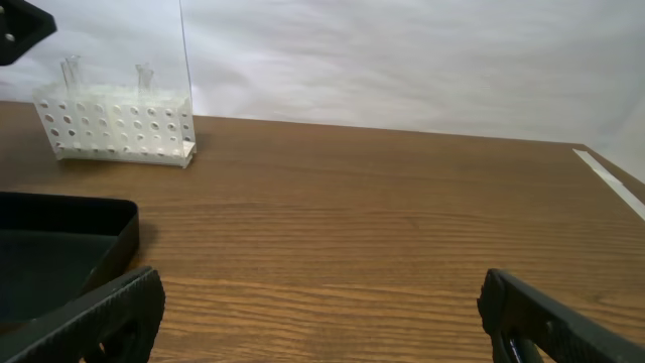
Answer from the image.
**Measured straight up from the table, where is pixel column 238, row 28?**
About 6.3 in.

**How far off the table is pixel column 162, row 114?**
About 2.9 in.

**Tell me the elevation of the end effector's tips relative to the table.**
About 6.6 in.

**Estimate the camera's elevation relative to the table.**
About 9.7 in.

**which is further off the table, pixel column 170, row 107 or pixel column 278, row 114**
Pixel column 170, row 107.

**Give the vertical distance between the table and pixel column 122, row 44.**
About 4.8 in.

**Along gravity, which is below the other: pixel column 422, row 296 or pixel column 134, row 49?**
Pixel column 422, row 296.

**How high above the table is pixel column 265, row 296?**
About 0.0 in.

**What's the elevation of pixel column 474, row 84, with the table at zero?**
About 3.9 in.

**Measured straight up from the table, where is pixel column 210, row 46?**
About 5.1 in.

